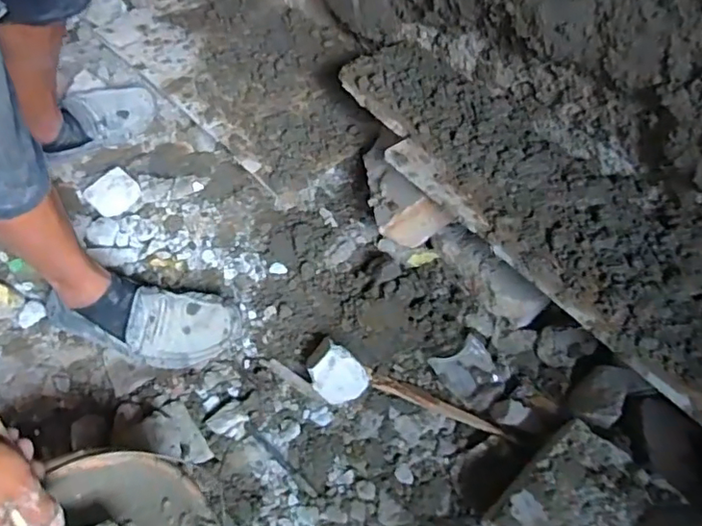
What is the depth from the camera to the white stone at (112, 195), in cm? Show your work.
Edges: (132, 177), (97, 212)
Actual size parallel to the image plane ≈ 8.2 cm
Size in pixels = √((132 − 97)² + (212 − 177)²) = 49 px
Focal length ≈ 540 px
Depth = focal length × actual size / size in pixels = 540 × 8.2 / 49 = 90.4 cm
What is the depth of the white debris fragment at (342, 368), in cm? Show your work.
Edges: (314, 350), (360, 397)
Actual size parallel to the image plane ≈ 8.9 cm
Size in pixels = √((360 − 314)² + (397 − 350)²) = 66 px
Depth = focal length × actual size / size in pixels = 540 × 8.9 / 66 = 72.8 cm
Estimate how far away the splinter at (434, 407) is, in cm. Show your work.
Edges: (370, 380), (513, 437)
Actual size parallel to the image plane ≈ 21.0 cm
Size in pixels = √((513 − 370)² + (437 − 380)²) = 154 px
Depth = focal length × actual size / size in pixels = 540 × 21.0 / 154 = 73.6 cm
